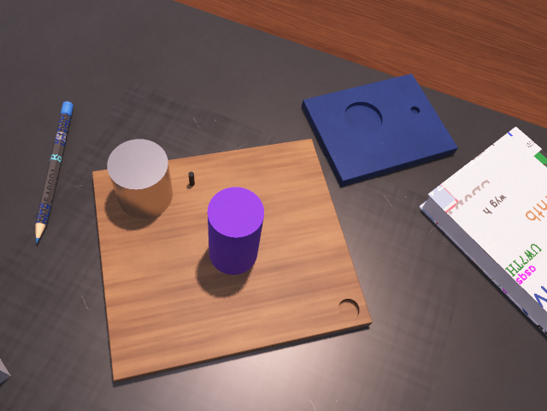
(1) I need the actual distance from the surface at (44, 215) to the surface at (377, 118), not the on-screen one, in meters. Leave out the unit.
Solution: 0.292
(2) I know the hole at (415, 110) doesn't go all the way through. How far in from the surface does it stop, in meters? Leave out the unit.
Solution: 0.005
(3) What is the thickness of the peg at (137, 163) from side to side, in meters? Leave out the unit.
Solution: 0.042
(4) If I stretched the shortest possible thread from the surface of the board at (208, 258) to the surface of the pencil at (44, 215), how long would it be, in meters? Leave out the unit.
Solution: 0.027
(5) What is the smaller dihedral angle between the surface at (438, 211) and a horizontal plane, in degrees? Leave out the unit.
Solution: 88
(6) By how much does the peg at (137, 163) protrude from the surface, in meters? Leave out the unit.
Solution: 0.045
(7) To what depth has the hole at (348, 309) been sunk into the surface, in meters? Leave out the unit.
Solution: 0.005
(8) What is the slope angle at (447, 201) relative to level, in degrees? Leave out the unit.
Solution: 0
